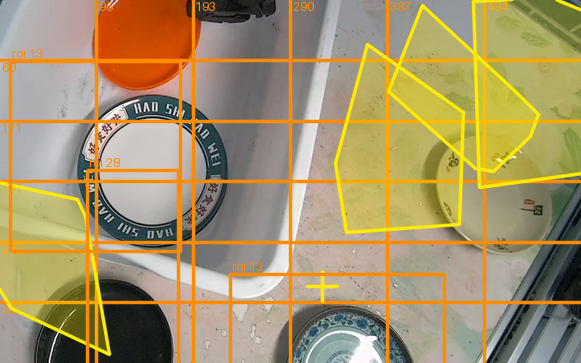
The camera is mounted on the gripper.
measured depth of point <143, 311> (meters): 0.37
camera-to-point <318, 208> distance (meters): 0.49
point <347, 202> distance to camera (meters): 0.50
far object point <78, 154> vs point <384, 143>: point <384, 143>
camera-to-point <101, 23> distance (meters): 0.43
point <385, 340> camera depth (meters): 0.45
